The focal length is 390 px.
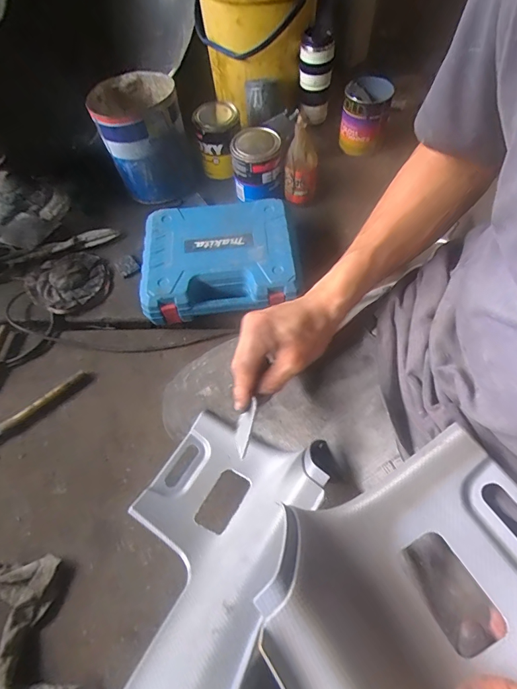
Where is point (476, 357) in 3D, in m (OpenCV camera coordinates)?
(0.168, 0.010, 0.305)

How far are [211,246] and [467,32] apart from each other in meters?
0.500

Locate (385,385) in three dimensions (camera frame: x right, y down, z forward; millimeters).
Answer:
(123, 39, 380)

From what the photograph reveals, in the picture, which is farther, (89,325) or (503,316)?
(89,325)

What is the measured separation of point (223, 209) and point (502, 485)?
634 mm

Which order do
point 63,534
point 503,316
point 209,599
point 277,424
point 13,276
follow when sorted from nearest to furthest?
point 503,316
point 209,599
point 277,424
point 63,534
point 13,276

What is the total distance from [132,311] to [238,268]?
0.225 meters

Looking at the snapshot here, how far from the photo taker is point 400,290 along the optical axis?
0.418 meters

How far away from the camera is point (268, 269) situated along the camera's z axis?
67.7cm

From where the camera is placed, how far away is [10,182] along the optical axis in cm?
85.2

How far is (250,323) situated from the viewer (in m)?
0.369

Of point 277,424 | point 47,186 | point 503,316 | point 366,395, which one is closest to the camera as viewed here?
point 503,316

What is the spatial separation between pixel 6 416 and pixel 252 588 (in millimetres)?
534

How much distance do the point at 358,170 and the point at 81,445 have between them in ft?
2.620

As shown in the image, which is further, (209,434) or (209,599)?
(209,434)

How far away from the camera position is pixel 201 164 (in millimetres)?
918

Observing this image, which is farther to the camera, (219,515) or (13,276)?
(13,276)

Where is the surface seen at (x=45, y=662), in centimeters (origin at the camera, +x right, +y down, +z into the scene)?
(-26.2, 39.2, 48.6)

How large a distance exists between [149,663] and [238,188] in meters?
0.789

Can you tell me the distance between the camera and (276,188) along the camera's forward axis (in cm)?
84.2

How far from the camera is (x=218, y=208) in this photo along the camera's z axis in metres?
0.753

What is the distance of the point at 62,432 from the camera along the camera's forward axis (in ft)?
2.087

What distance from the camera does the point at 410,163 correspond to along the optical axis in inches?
15.43
